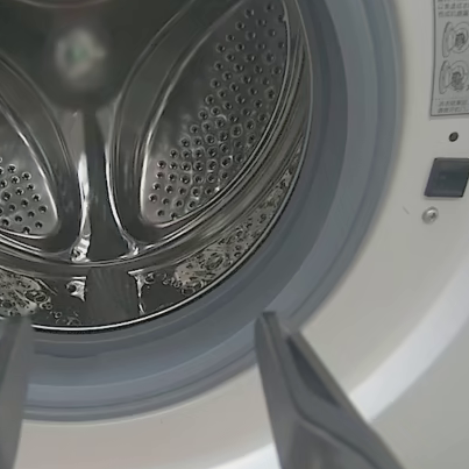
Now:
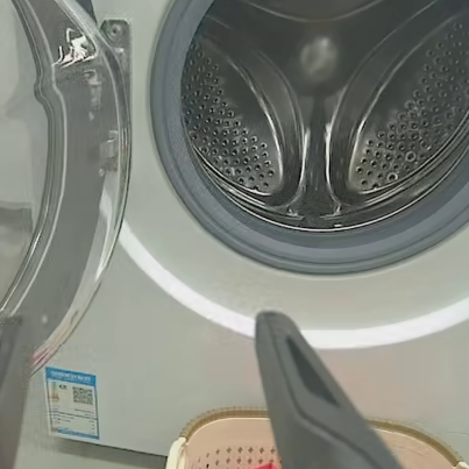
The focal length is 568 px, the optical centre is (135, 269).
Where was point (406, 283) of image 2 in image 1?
[223, 413]
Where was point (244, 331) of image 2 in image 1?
out of view
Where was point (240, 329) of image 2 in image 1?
out of view
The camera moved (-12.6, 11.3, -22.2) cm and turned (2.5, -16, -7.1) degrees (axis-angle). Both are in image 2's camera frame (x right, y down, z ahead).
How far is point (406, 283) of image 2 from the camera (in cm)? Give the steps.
In image 1: (223, 413)
Lens distortion: small
Corrected for the turn = (223, 413) rotated by (-2.5, 16, 7.1) degrees = (377, 474)
Shift in y = 474 - 283 = 191 px
Pixels from centre = 474 - 269 = 205 px
Depth = (focal length * move down - pixels from centre * move ahead) / shift = (568 * 11.3 - 205 * (-22.2)) / 191 = (6418.4 - (-4551)) / 191 = 10969.4 / 191 = 57.4 cm
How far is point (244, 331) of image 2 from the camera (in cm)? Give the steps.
In image 1: out of view, so can't triangulate
Depth by eye ~ 61.6 cm
